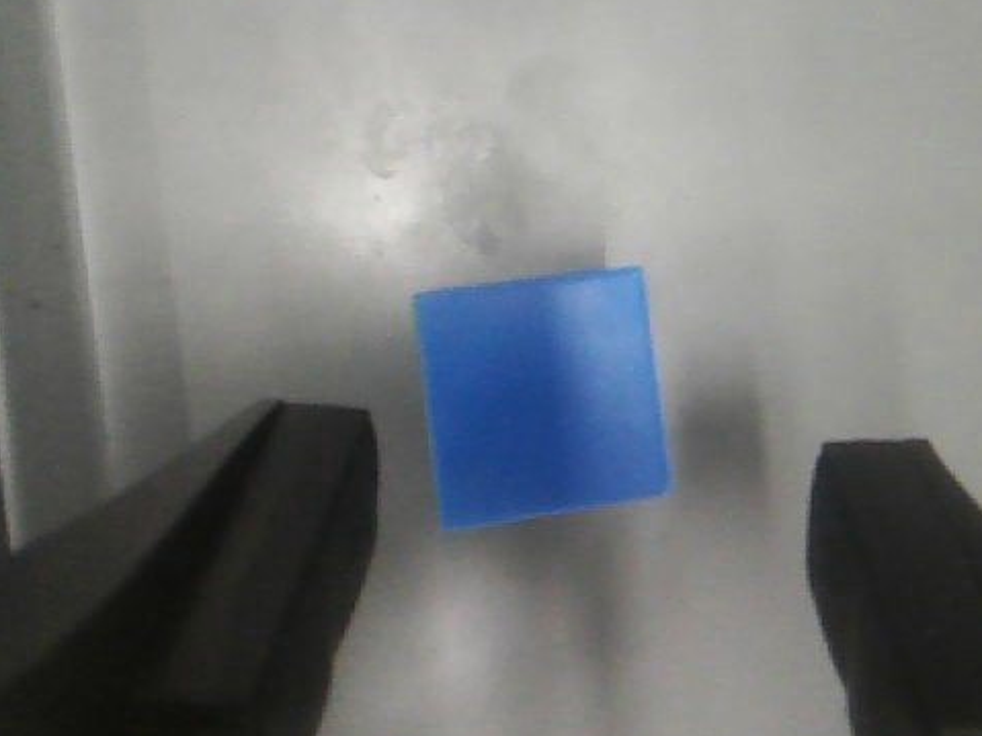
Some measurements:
- 6 cm: is the blue block seen at (x=542, y=378) wider than that?
- no
